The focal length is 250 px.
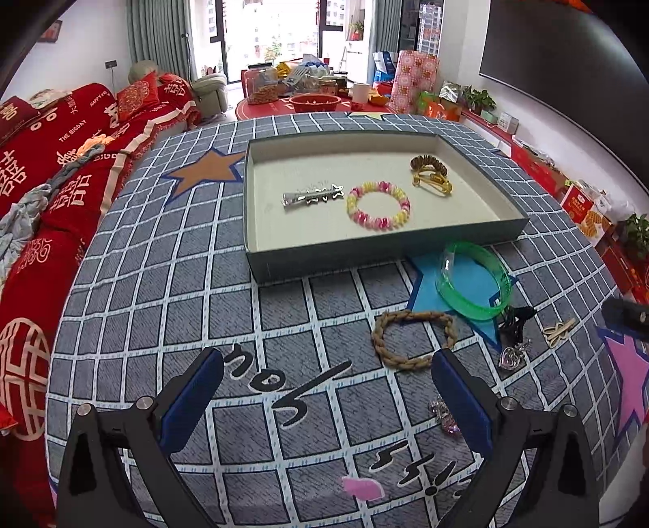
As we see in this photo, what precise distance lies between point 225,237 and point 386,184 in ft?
0.574

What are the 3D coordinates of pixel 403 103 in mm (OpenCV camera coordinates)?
(788, -1797, 2043)

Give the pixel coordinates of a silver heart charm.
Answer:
(513, 355)

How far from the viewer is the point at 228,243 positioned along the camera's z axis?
213 mm

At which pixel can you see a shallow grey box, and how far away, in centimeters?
(260, 260), 16.6 centimeters

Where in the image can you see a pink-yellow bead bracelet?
[379,205]

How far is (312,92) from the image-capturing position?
3.171 feet

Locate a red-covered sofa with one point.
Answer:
(49,171)

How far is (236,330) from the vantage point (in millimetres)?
164

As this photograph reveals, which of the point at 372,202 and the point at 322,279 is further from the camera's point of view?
the point at 372,202

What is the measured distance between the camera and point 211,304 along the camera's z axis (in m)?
0.175

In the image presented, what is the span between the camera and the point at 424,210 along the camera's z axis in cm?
24.4

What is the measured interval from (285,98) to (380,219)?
1158 mm

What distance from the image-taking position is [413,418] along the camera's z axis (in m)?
0.130

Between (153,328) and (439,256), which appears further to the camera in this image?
(439,256)

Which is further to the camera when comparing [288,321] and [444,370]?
[288,321]

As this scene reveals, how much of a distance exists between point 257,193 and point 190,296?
0.138 m

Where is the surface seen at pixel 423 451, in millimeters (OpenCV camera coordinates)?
(58, 104, 116)

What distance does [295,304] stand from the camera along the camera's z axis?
178 mm

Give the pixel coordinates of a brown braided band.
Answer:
[414,337]

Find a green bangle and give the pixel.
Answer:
[473, 280]

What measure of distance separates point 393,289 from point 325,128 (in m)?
0.345

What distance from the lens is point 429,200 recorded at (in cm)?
25.7
